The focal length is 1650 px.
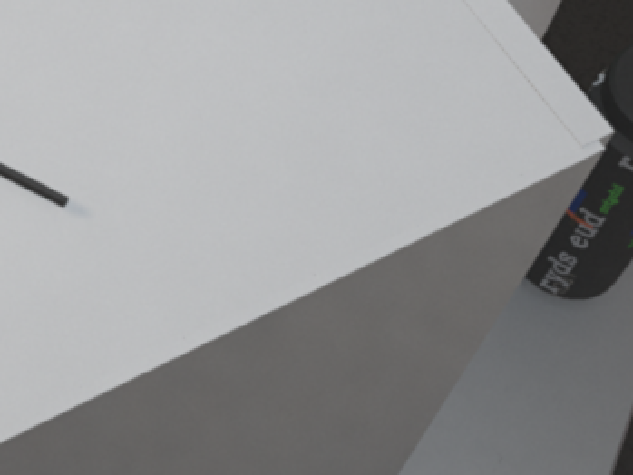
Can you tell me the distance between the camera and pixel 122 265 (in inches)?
17.84

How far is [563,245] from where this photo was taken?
0.816 meters

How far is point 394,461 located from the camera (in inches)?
27.58

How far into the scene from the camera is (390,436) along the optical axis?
2.161ft

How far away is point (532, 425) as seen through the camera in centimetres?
81.9
